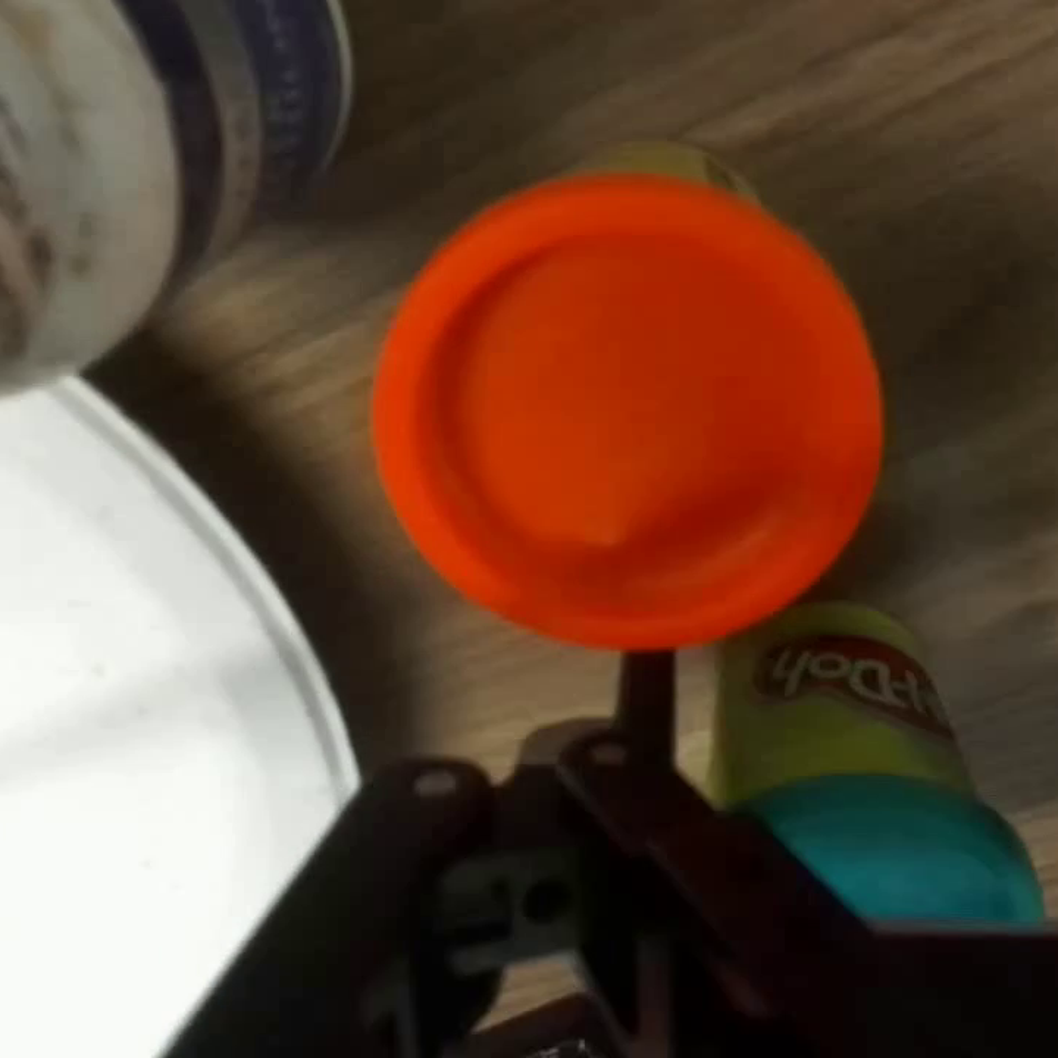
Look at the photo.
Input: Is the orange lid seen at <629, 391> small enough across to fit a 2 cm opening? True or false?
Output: False.
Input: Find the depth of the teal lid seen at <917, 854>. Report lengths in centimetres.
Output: 13.1 cm.
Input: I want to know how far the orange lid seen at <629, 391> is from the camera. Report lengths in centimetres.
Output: Around 10.8 cm.
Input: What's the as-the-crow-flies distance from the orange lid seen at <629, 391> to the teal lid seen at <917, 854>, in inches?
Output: My estimate is 2.7 in.
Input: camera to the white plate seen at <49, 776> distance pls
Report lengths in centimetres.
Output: It's roughly 20.7 cm from the lens.
